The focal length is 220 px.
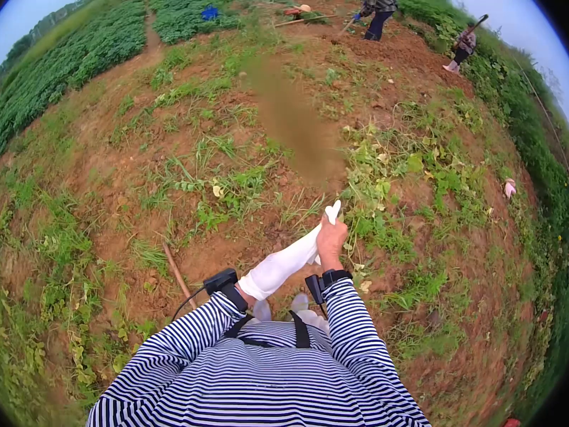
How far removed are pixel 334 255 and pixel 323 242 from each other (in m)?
0.04

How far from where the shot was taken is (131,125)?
1.42 metres

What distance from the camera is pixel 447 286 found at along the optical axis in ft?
3.82

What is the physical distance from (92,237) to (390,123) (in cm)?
272.6

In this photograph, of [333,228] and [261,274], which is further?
[333,228]

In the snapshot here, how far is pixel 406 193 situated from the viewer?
147.1 centimetres

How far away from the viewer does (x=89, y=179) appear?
51.84 inches

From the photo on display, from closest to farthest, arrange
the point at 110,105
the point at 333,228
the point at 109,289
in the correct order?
the point at 333,228 < the point at 109,289 < the point at 110,105

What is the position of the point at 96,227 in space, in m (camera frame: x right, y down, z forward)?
(-1.465, 0.122, 1.253)

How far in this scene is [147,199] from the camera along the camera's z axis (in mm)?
1283

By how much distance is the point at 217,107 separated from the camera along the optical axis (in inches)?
62.13

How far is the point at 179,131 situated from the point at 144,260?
102.9cm

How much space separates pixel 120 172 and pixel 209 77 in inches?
45.76

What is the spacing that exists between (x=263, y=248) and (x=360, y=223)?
0.60m

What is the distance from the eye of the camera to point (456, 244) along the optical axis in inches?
50.84

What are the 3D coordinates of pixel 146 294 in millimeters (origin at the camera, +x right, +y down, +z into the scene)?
(-862, 518, 1115)

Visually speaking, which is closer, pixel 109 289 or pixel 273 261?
pixel 273 261

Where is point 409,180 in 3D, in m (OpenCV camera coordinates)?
(0.970, -0.249, 1.485)

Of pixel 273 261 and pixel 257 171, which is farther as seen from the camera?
pixel 257 171

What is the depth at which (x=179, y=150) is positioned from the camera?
1.46 m

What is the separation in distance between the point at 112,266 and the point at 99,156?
1041 mm

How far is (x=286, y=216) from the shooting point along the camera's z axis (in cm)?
130.8

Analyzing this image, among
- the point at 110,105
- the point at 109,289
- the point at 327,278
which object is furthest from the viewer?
the point at 110,105
